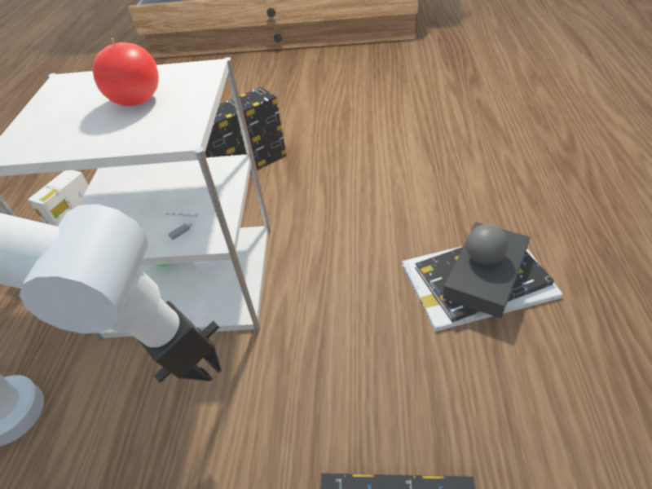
how far is it the plug @ [179, 231] to the ball @ [486, 244]
In centimetres, please. 47.7 centimeters
How far is it from the surface at [343, 288] over to the box @ [486, 279] in centimetres? 24.8 centimeters
How far are the surface at [394, 148] and the surface at [645, 416] from each other in centimetres? 73.8 centimeters
What's the range from the camera to the surface at [611, 43] in centimetres? 144.8 centimeters
